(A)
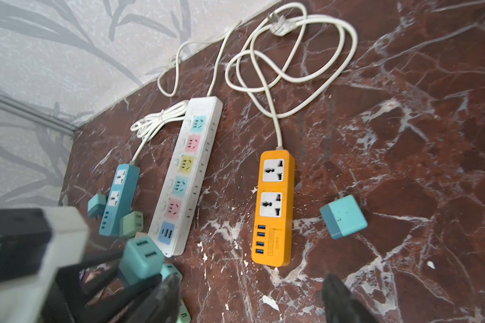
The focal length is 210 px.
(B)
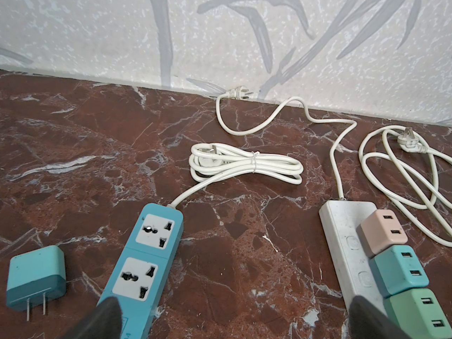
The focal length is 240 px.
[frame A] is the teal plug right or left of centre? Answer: Right.
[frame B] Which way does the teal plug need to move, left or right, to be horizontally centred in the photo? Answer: Right.
